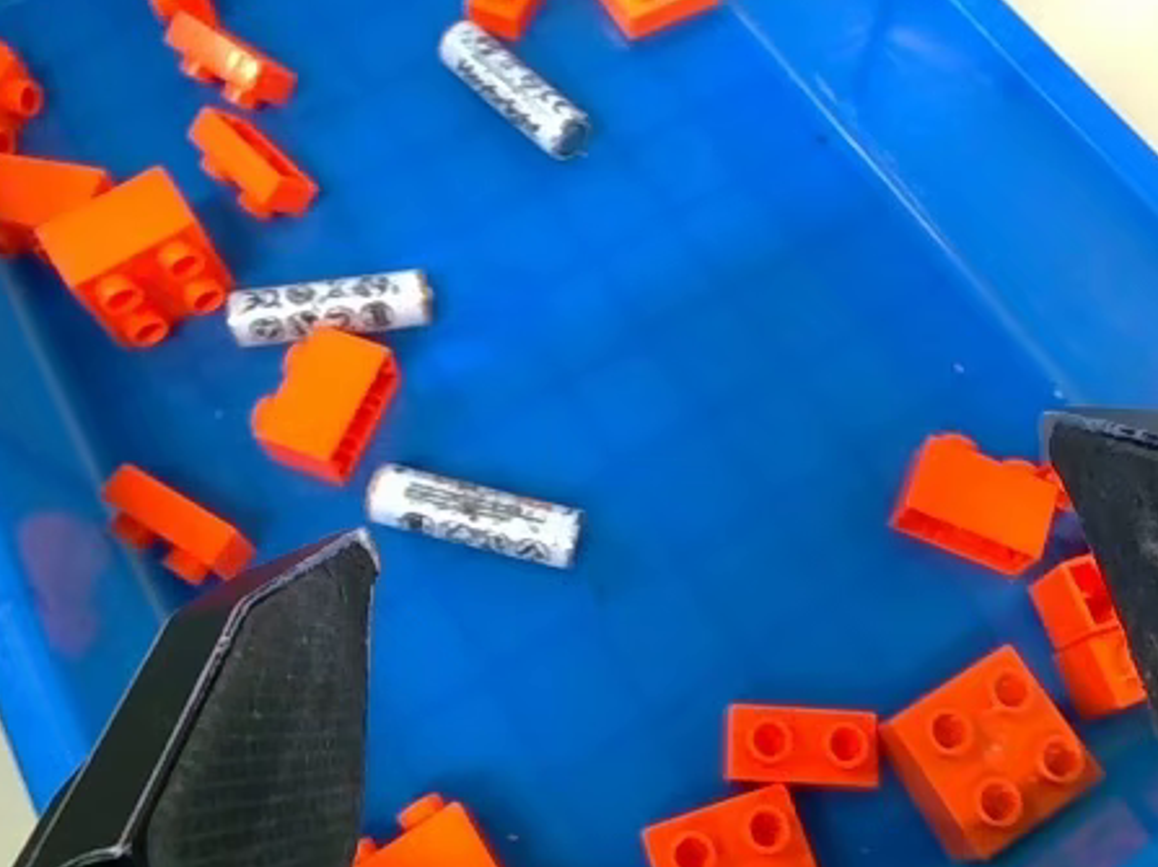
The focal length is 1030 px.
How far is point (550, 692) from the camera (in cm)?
21.4
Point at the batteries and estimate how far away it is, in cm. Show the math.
Location: (472, 516)
Edges: (369, 490), (578, 542)
Size in pixels = √((578 - 369)² + (542 - 490)²) = 215 px
Actual size ≈ 4.5 cm
Distance = focal length × actual size / size in pixels = 1030 × 4.5 / 215 = 21.6 cm
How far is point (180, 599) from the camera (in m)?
0.21
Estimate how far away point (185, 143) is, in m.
0.25
